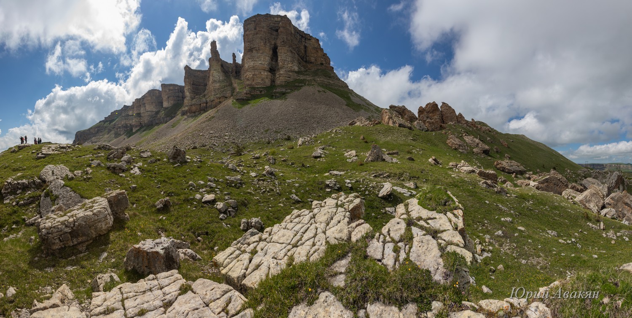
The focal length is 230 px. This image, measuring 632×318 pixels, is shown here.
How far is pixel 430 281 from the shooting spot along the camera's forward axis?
874cm

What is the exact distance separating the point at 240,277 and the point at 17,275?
11.0m

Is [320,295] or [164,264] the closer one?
[320,295]

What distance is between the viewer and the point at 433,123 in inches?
2721

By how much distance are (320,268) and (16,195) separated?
81.8ft

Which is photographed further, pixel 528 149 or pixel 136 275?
pixel 528 149

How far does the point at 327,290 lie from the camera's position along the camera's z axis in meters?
9.23

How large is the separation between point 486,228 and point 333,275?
19778mm

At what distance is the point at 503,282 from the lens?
15008mm

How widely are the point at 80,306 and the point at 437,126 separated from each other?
7639cm

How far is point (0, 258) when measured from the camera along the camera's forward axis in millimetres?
12250

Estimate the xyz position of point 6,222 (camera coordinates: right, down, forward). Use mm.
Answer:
(-20683, 4266, 15484)

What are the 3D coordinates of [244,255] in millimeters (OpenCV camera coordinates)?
(-4347, 5885, 14102)

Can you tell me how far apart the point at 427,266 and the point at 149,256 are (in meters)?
14.3

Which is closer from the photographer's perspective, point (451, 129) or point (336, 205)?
point (336, 205)

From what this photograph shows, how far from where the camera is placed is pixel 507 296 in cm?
1358

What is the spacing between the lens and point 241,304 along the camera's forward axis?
371 inches

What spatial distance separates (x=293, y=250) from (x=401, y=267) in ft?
19.6

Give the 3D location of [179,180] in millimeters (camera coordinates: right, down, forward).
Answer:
(-14781, 2307, 25125)

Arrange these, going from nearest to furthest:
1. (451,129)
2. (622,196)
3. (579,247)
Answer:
(579,247)
(622,196)
(451,129)

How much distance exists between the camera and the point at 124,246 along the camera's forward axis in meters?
15.1

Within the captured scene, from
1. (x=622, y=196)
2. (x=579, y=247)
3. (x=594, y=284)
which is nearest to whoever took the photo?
(x=594, y=284)

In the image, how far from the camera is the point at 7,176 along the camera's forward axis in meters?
19.8
